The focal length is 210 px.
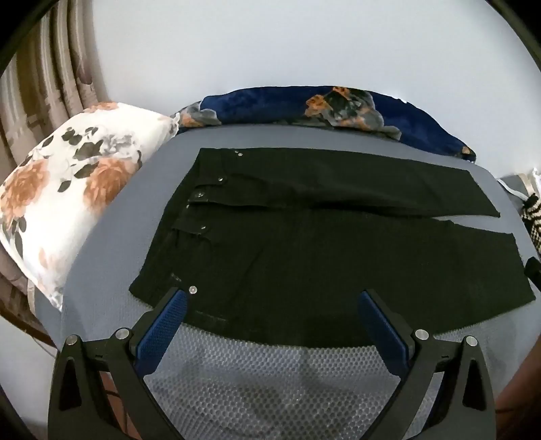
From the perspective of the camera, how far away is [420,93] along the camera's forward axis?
417mm

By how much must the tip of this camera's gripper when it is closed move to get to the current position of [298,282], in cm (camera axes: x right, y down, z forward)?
(3.4, 2.7, 10.3)

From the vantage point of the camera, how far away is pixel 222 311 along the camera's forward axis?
0.694 ft

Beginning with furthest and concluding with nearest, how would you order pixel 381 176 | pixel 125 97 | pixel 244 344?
pixel 125 97, pixel 381 176, pixel 244 344

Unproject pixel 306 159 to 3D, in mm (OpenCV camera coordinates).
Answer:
(75, -141, 404)

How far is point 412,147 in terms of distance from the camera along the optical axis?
0.47m

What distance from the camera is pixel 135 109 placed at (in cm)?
50.1

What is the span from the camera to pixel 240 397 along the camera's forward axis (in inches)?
6.03

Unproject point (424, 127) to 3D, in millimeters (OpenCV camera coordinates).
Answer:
(459, -300, 432)

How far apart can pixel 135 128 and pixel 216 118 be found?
24.4 cm

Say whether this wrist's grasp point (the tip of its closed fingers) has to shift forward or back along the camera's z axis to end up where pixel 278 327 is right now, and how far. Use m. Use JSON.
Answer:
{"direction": "forward", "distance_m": 0.071}

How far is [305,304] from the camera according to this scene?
0.22 metres

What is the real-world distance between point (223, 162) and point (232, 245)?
20.4 cm

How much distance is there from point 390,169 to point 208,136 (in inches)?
18.54

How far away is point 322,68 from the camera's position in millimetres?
460

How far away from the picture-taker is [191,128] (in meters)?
0.57

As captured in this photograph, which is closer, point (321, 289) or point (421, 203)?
point (321, 289)

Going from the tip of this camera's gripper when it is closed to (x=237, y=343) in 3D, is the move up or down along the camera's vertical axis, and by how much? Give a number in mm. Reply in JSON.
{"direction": "down", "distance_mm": 85}

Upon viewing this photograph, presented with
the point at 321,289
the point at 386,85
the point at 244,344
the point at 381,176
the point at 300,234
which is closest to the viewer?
the point at 244,344

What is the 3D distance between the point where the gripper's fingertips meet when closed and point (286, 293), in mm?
104

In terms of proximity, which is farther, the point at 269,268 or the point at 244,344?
the point at 269,268

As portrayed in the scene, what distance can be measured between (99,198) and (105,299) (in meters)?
0.25

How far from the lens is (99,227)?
317mm

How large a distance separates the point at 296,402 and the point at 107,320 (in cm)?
25.6

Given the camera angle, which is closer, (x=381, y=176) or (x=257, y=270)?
(x=257, y=270)

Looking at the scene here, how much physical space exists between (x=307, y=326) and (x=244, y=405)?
0.354ft

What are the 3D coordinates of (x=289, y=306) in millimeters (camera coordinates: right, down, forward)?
(22, 84, 216)
